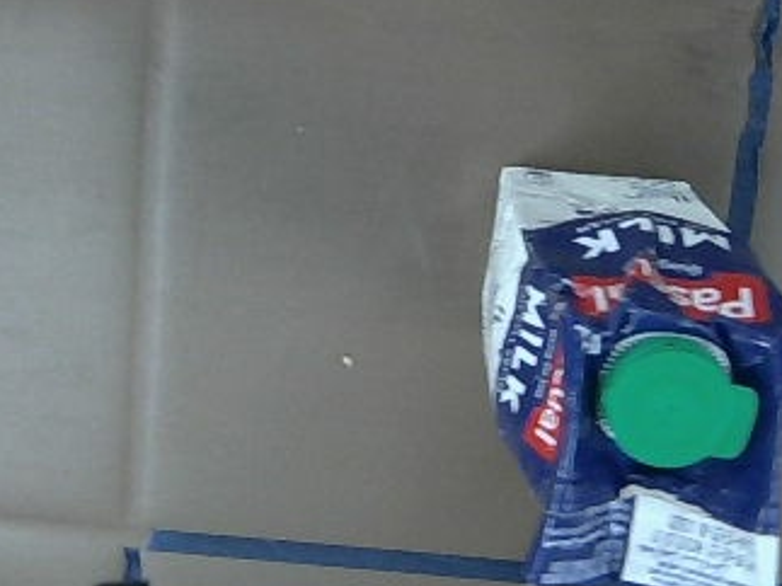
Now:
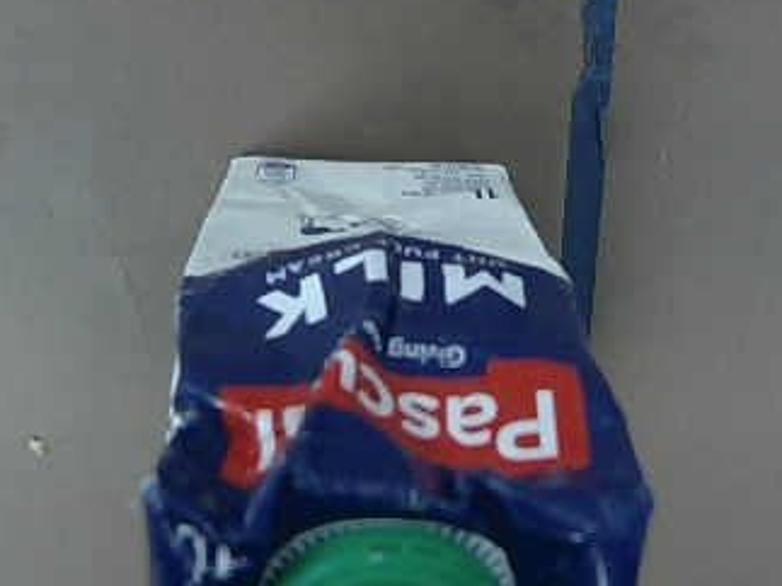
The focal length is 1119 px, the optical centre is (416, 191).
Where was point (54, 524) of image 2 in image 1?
[354, 416]
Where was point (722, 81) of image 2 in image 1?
out of view
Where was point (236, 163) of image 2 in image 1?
[507, 171]
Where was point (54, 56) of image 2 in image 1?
[390, 94]
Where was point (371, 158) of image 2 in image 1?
[597, 173]
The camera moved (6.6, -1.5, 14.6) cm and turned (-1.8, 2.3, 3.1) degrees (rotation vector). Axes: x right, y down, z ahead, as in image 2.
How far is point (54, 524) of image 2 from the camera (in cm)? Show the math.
Match in image 1: (354, 416)
Lens distortion: small
Corrected for the turn = (354, 416) rotated by (1.8, -2.3, -3.1) degrees = (321, 384)
Parallax in x = 321 − 54 = 267 px
Pixels from centre = 321 − 416 = -95 px
Depth = (focal length × move right − pixels from centre × move ahead) ÷ parallax = (1119 × 6.6 − (-95) × 14.6) ÷ 267 = (7385.4 − (-1387)) ÷ 267 = 8772.4 ÷ 267 = 32.9 cm
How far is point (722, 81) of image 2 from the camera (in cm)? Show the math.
Match in image 1: out of view, so can't triangulate
Depth by eye ≈ 30.5 cm
